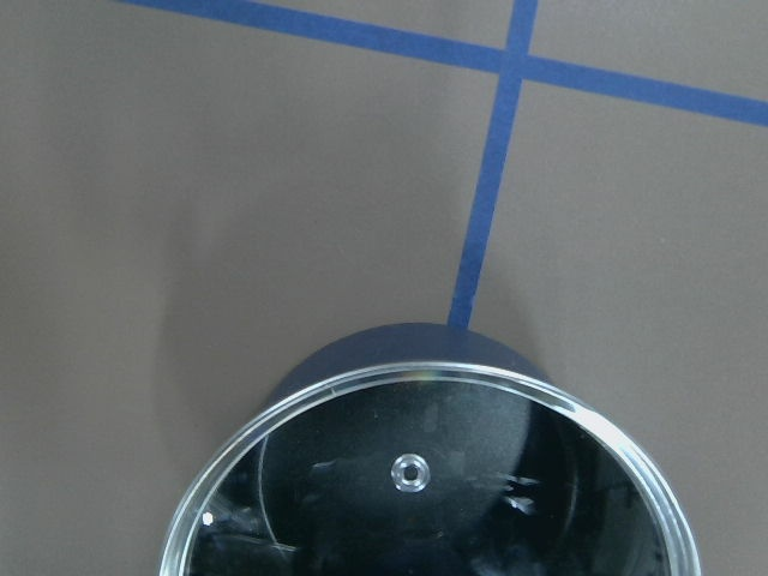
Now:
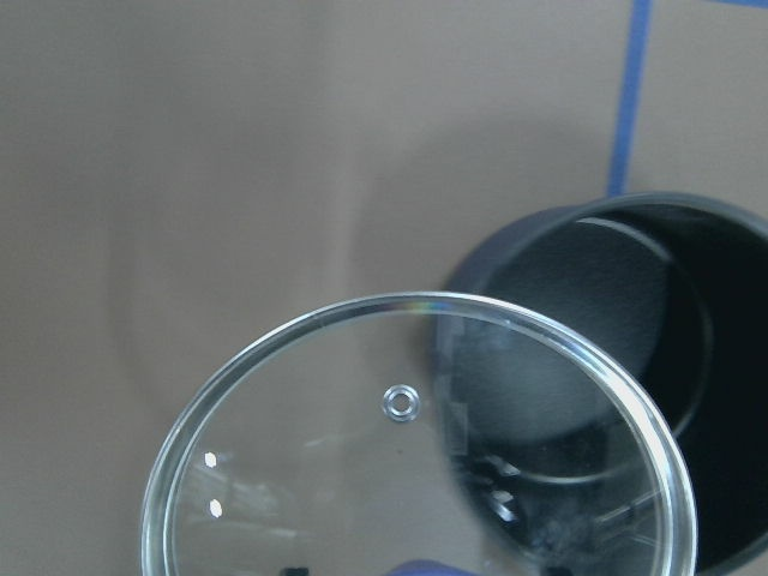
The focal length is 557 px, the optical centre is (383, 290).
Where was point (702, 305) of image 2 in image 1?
[554, 448]
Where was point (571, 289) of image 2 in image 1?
[403, 417]
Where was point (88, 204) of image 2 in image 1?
out of view
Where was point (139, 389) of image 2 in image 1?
out of view
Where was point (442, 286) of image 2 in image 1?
[260, 397]
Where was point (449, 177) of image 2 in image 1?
[270, 275]
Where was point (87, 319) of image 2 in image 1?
out of view
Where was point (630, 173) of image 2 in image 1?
[483, 286]
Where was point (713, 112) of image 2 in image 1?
[585, 222]
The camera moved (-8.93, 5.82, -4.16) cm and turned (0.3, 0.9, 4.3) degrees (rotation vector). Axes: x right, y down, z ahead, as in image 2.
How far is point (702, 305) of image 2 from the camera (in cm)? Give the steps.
In image 1: (554, 448)
Lens distortion: small
Corrected for the turn = (554, 448) rotated by (-0.3, -0.9, -4.3) degrees = (556, 437)
Disparity in x = 556 - 702 = -146 px
Pixels from centre = 556 - 383 = 173 px
Depth = (focal length * move right - pixels from centre * move ahead) / disparity = (557 * (-8.93) - 173 * (-4.16)) / (-146) = (-4974.01 - (-719.68)) / (-146) = -4254.33 / (-146) = 29.1 cm
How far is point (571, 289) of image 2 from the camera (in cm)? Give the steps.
In image 1: (403, 417)
Lens distortion: small
Corrected for the turn = (403, 417) rotated by (-0.3, -0.9, -4.3) degrees = (404, 418)
Disparity in x = 404 - 571 = -167 px
Pixels from centre = 404 - 383 = 21 px
Depth = (focal length * move right - pixels from centre * move ahead) / disparity = (557 * (-8.93) - 21 * (-4.16)) / (-167) = (-4974.01 - (-87.36)) / (-167) = -4886.65 / (-167) = 29.3 cm
